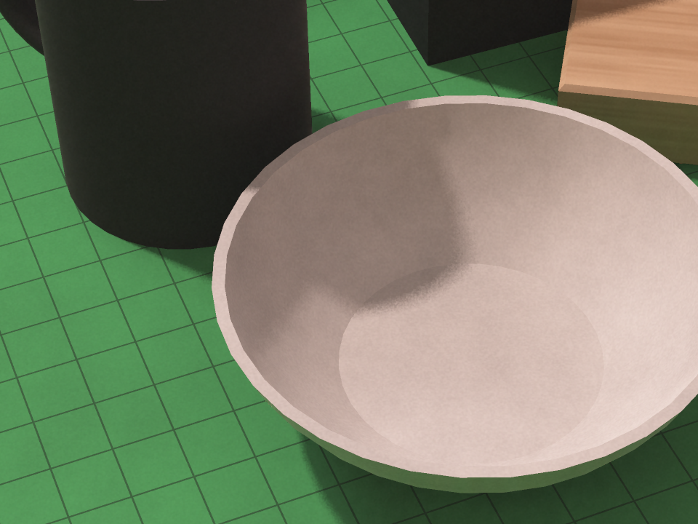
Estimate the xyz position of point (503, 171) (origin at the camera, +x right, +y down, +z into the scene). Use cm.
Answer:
(3.9, -2.3, 49.5)

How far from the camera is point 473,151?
0.495m

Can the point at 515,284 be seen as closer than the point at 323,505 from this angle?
No

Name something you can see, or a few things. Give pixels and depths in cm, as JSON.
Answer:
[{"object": "bowl", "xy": [467, 291], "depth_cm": 48.9}]

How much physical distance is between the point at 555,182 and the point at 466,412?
6.8 centimetres

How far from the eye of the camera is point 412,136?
19.40 inches

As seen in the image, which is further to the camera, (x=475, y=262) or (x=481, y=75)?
(x=481, y=75)

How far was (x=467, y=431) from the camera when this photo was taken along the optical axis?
45.8 centimetres

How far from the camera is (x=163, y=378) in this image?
47.6cm

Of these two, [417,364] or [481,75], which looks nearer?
[417,364]

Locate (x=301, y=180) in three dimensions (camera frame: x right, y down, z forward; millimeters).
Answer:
(-12, -20, 481)

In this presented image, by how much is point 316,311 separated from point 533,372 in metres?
0.055

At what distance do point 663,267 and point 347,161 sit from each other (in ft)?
0.270

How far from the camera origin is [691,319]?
0.457m

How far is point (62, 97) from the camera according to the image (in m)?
0.488

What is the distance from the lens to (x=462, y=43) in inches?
21.82

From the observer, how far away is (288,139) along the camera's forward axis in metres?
0.500

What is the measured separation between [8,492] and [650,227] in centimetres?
16.6
